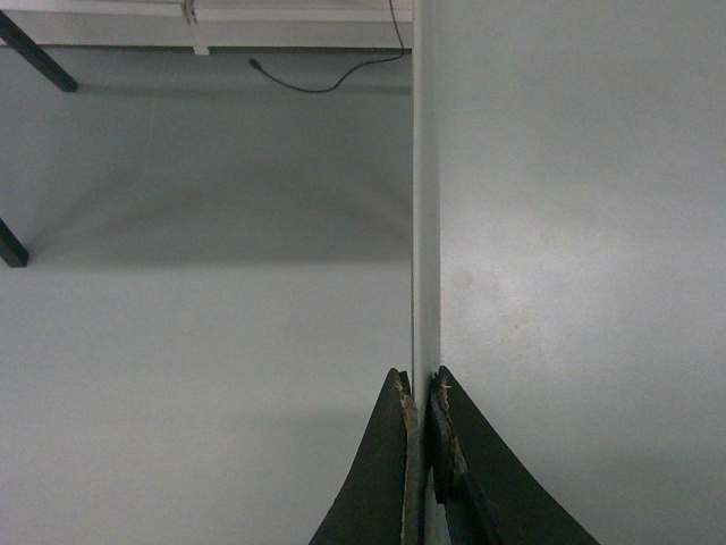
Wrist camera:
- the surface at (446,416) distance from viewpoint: 8 centimetres.
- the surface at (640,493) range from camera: 11 centimetres.
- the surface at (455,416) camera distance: 8 centimetres.
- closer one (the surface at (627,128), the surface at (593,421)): The surface at (593,421).
